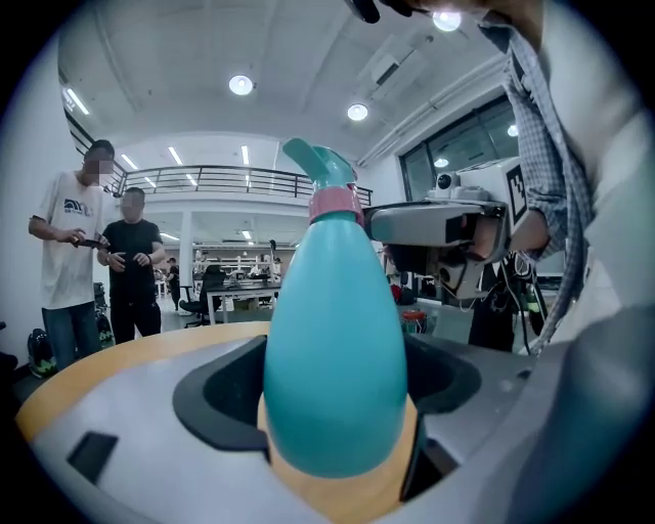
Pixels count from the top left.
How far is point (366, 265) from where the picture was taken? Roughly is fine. 3in
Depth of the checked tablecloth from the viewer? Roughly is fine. checked tablecloth not found
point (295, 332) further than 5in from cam no
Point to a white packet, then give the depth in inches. not in view
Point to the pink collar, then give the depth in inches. (336, 205), 3in
